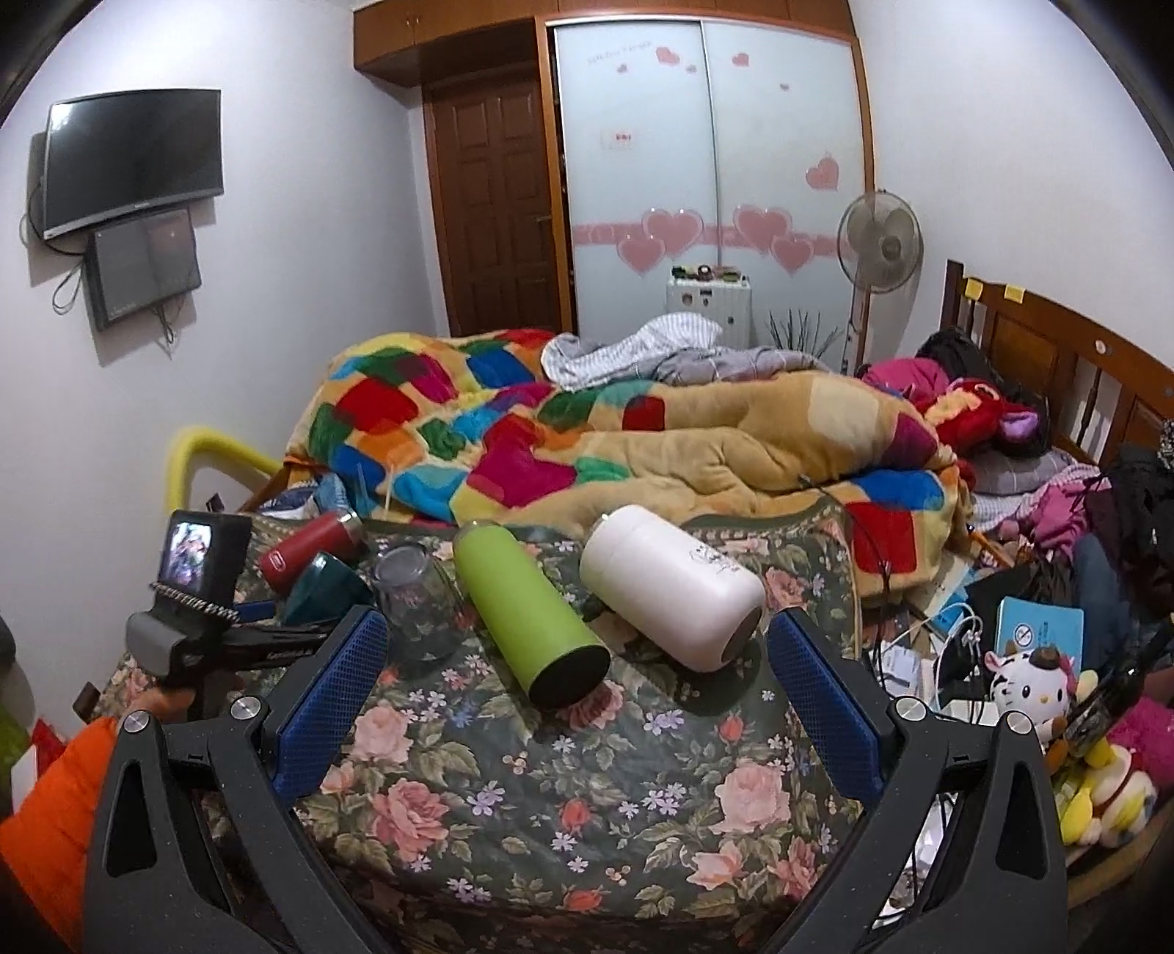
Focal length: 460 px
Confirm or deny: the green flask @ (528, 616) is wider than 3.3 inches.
No
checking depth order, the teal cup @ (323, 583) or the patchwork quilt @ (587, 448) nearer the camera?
It looks like the teal cup is nearer.
